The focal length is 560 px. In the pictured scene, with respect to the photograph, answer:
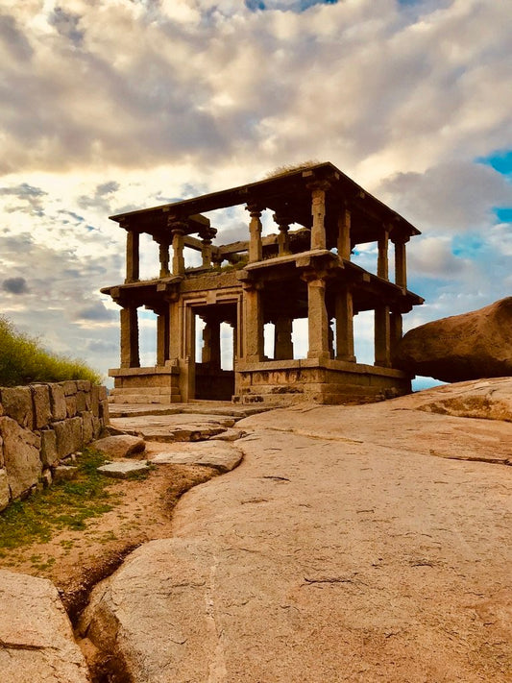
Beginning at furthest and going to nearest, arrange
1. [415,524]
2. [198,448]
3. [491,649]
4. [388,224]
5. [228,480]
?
[388,224] > [198,448] > [228,480] > [415,524] > [491,649]

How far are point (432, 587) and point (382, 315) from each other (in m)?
14.6

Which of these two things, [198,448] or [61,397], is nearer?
[61,397]

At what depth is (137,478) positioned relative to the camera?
19.5ft

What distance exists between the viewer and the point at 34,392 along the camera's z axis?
5504 millimetres

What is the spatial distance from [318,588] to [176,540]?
118 cm

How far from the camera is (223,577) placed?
342 centimetres

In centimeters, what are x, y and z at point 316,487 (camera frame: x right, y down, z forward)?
(56, 134, 518)

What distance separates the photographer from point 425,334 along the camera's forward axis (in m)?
16.1

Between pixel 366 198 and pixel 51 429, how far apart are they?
12.0m

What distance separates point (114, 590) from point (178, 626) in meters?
0.55

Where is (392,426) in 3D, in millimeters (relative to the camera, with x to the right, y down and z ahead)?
(2096, 1299, 8664)

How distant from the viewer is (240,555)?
3.69m

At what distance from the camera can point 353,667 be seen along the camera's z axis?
2.66 meters

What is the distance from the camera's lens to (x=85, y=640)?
3.08 meters

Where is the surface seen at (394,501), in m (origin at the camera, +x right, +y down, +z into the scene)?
(1.14, 1.32, 4.64)

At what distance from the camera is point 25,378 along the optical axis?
621cm

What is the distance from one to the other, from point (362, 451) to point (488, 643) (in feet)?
13.0

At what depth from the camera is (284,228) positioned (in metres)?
17.1

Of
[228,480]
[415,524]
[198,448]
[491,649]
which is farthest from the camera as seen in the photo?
[198,448]

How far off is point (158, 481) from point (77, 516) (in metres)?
1.23

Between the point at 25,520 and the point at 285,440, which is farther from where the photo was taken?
the point at 285,440

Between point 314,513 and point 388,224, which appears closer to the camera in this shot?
point 314,513
